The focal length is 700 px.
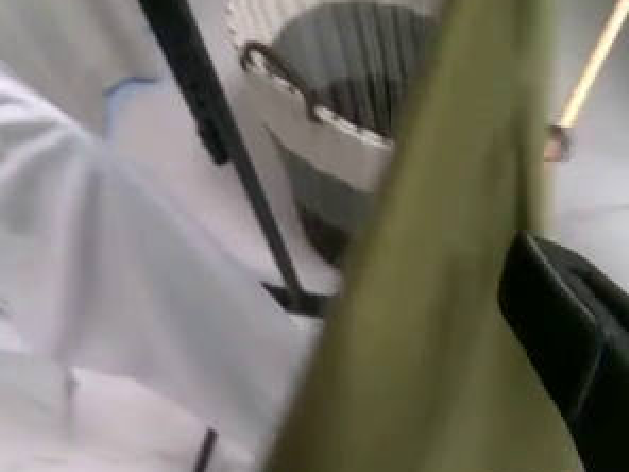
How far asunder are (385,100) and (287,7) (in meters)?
0.26

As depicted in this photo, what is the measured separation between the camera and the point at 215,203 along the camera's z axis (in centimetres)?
143.5

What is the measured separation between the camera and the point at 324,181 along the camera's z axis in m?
1.03

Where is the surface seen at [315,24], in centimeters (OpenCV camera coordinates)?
(-0.4, -36.0, 122.5)

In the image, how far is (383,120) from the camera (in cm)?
134.4

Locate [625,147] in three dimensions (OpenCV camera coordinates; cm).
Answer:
(53.7, -15.2, 135.2)

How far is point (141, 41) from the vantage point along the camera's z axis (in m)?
1.61

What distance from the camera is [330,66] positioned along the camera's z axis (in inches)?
50.66

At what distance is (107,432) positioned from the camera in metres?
1.20

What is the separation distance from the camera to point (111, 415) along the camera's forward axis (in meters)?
1.22

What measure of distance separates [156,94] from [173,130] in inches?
5.39

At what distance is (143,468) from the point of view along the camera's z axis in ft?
3.78

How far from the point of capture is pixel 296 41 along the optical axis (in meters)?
1.23

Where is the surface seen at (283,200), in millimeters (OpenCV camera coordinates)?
(-65, -67, 1374)
